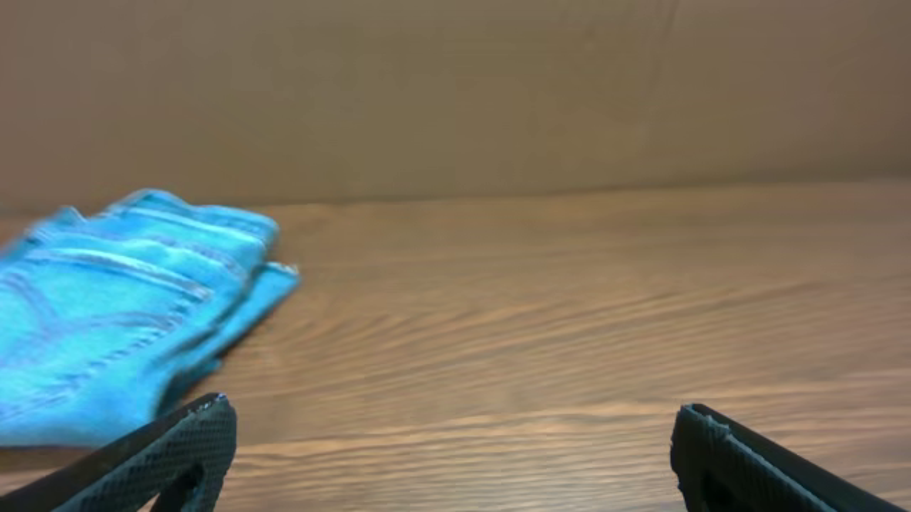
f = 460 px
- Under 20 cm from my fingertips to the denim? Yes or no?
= no
